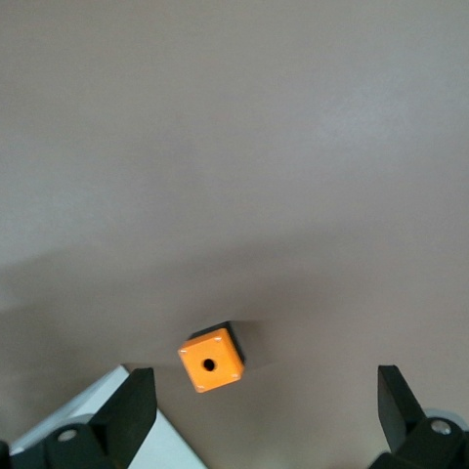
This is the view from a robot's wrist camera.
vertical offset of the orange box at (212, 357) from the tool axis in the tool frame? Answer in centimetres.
17.3 down
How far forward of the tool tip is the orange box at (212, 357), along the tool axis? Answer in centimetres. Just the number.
39.8
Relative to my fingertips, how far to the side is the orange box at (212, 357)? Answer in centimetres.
10.7 left
